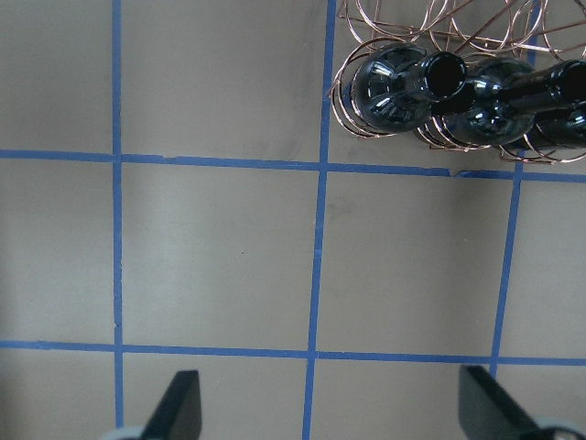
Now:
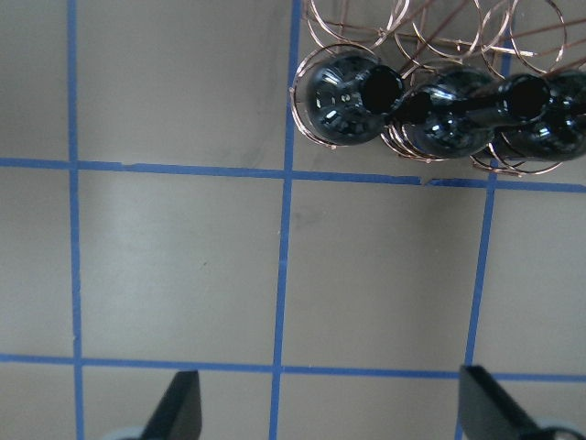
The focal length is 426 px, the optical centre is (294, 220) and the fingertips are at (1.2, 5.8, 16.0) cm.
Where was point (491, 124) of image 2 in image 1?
[537, 109]
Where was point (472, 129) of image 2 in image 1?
[515, 116]
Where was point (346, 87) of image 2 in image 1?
[399, 77]
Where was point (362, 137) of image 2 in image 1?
[406, 126]
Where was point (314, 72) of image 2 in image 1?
[364, 64]
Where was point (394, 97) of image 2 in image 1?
[459, 81]
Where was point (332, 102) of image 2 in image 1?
[387, 90]
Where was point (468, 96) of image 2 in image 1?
[512, 85]
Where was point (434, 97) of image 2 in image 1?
[477, 87]
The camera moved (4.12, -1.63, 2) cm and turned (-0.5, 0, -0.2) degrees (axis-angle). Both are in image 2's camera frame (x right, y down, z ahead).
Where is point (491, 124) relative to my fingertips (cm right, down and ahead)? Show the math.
Same point in image 1: (537, 109)
Lens distortion: small
With the camera's turn undone = (537, 109) rotated by (0.5, 0, 0.2) degrees = (538, 106)
Disparity in x = 538 − 491 = 47 px
Pixels from centre = 538 − 294 = 244 px
Depth = (focal length × move right − pixels from centre × move ahead) ÷ disparity = (426 × 4.12 − 244 × 2) ÷ 47 = (1755.12 − 488) ÷ 47 = 1267.12 ÷ 47 = 27.0 cm
Right of the camera = (x − centre x) × depth ÷ focal length = (491 − 294) × 27.0 ÷ 426 = 12.5 cm
Down from the camera = (y − centre y) × depth ÷ focal length = (124 − 220) × 27.0 ÷ 426 = -6.1 cm
From the fingertips = (right, down, depth) − fingertips = (12.5, -6.1, 27.0) − (1.2, 5.8, 16.0) = (11.3, -11.9, 11.0) cm
Would closing now pinch that exact spot? no
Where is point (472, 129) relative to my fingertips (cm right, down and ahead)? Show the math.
Same point in image 1: (515, 116)
Lens distortion: small
With the camera's turn undone = (515, 116) rotated by (0.5, 0, 0.2) degrees = (516, 113)
Disparity in x = 516 − 472 = 44 px
Pixels from centre = 516 − 294 = 222 px
Depth = (focal length × move right − pixels from centre × move ahead) ÷ disparity = (426 × 4.12 − 222 × 2) ÷ 44 = (1755.12 − 444) ÷ 44 = 1311.12 ÷ 44 = 29.8 cm
Right of the camera = (x − centre x) × depth ÷ focal length = (472 − 294) × 29.8 ÷ 426 = 12.5 cm
Down from the camera = (y − centre y) × depth ÷ focal length = (129 − 220) × 29.8 ÷ 426 = -6.4 cm
From the fingertips = (right, down, depth) − fingertips = (12.5, -6.4, 29.8) − (1.2, 5.8, 16.0) = (11.3, -12.2, 13.8) cm
Would closing now pinch that exact spot? no
